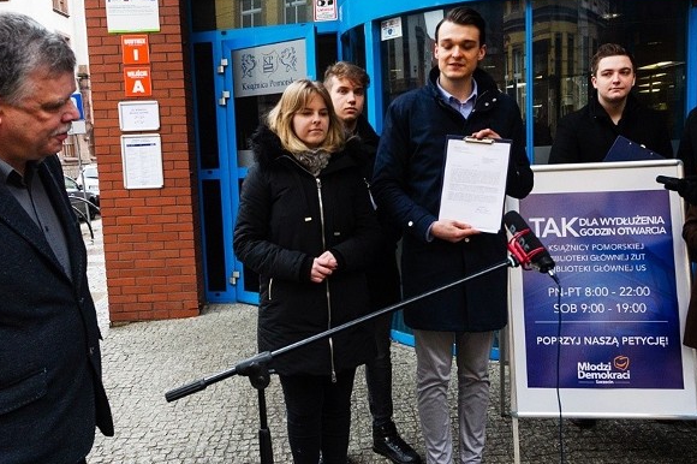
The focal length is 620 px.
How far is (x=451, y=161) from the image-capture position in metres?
2.55

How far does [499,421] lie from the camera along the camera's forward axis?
11.9 feet

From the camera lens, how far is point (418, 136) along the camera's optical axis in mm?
2695

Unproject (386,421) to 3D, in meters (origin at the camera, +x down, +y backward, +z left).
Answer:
(1.00, -3.32, -0.20)

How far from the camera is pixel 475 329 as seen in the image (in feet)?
8.75

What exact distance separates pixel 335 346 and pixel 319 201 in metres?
0.59

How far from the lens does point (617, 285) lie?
297cm

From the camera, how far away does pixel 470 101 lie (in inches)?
107

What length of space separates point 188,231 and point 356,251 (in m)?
3.41

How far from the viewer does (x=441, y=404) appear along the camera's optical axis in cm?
278

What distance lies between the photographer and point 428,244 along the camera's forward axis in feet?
8.82

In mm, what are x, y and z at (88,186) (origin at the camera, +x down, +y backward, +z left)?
(-1529, -20713, 8797)

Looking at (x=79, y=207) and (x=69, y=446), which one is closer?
(x=69, y=446)

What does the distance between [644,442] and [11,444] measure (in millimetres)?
3053

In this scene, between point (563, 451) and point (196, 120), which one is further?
point (196, 120)

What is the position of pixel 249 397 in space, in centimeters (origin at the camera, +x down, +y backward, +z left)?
(108, -409, 65)

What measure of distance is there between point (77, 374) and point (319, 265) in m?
0.98

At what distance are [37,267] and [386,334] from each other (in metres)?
2.08

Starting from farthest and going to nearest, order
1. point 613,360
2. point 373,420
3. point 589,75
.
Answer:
1. point 589,75
2. point 373,420
3. point 613,360

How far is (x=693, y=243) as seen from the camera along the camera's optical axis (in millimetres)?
2780

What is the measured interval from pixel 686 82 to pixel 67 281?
4369 millimetres

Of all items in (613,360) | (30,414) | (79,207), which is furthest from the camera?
(79,207)

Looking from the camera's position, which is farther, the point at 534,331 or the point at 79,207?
the point at 79,207
